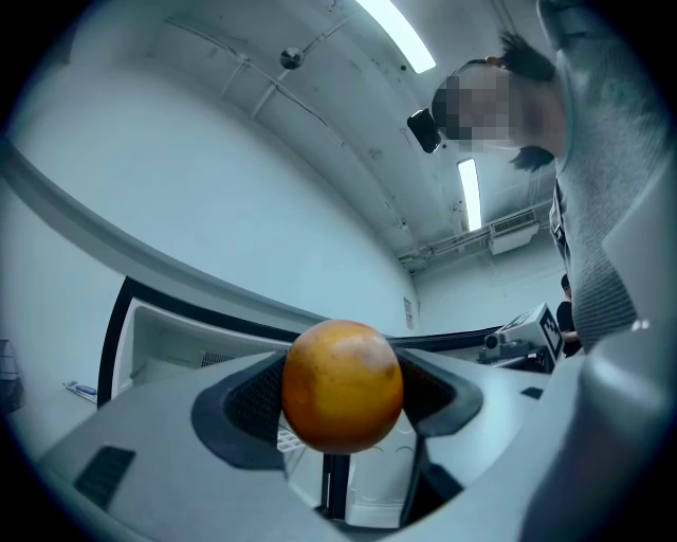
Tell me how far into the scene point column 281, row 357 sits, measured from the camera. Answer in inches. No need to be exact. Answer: The depth is 3 inches.
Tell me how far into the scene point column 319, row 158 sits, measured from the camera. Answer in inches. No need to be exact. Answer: The depth is 65 inches.
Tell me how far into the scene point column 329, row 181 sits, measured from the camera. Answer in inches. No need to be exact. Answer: The depth is 75 inches.
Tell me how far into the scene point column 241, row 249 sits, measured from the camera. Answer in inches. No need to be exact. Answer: The depth is 35 inches.
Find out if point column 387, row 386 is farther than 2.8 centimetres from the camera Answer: Yes
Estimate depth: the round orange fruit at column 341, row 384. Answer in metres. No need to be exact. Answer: The depth is 0.06 metres.
